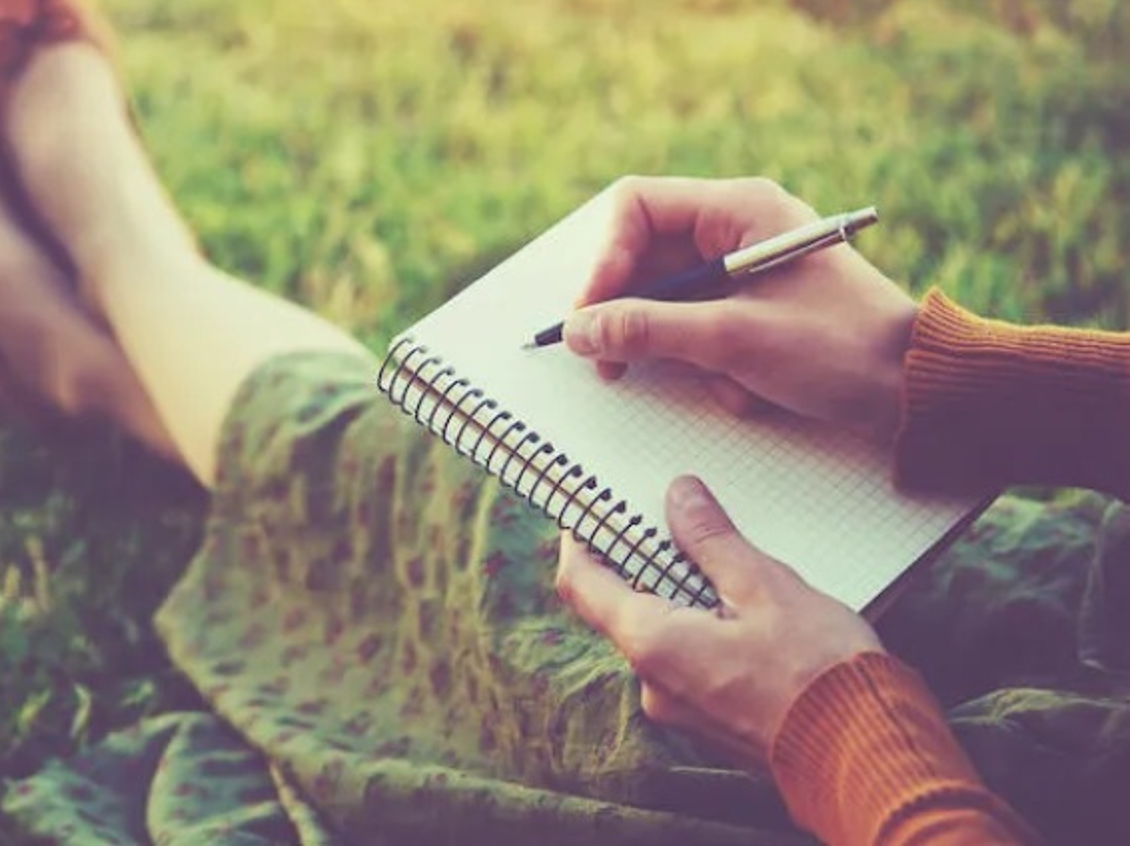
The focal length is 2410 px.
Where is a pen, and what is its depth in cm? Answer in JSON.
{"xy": [739, 266], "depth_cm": 83.4}
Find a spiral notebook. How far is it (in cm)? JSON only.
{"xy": [647, 439], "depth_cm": 83.1}
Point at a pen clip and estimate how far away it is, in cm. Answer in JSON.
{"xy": [801, 250], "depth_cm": 83.1}
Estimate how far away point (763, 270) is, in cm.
83.6
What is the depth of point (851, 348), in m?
0.82
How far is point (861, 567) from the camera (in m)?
0.80
